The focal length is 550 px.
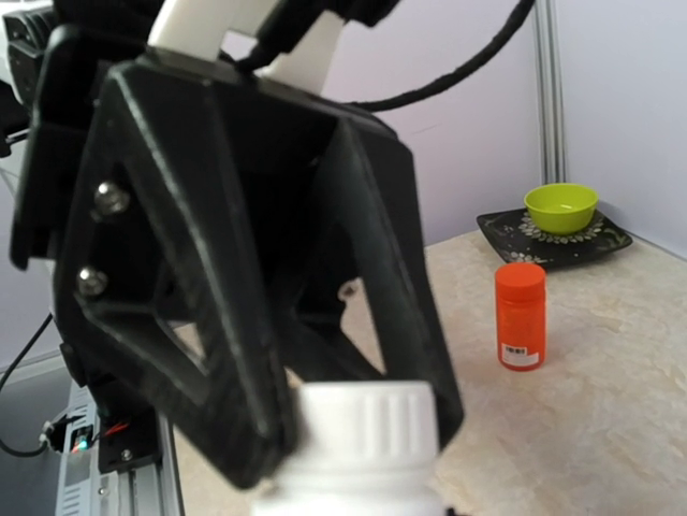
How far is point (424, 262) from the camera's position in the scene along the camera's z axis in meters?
0.114

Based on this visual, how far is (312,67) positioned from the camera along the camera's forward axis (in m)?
0.150

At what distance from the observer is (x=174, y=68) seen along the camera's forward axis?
0.109m

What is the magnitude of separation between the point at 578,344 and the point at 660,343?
0.309ft

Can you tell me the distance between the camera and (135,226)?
0.110 m

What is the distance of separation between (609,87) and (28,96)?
2.693ft

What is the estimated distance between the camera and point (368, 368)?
5.15 inches

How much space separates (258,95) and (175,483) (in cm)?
48.6

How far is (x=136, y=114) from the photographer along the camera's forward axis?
0.092 meters

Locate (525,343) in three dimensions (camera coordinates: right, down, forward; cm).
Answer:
(19.5, 8.8, 54.9)

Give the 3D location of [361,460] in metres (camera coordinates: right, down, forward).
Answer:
(0.003, 0.028, 0.074)

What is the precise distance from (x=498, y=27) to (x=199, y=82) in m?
0.863

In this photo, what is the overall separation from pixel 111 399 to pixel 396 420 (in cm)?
58.0

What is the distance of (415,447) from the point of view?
77mm

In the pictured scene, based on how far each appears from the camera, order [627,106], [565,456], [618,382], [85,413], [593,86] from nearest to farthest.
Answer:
[565,456] < [618,382] < [85,413] < [627,106] < [593,86]

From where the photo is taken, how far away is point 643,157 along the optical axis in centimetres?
76.1

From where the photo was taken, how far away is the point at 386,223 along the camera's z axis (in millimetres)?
115

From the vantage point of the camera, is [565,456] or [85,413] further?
[85,413]

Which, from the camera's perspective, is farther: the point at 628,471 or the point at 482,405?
the point at 482,405

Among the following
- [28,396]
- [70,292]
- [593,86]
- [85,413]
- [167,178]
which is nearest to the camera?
[167,178]

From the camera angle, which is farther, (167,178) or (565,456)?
(565,456)

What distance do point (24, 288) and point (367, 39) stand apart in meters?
0.619

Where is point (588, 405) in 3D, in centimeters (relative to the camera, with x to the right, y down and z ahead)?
(24.6, 14.4, 50.0)
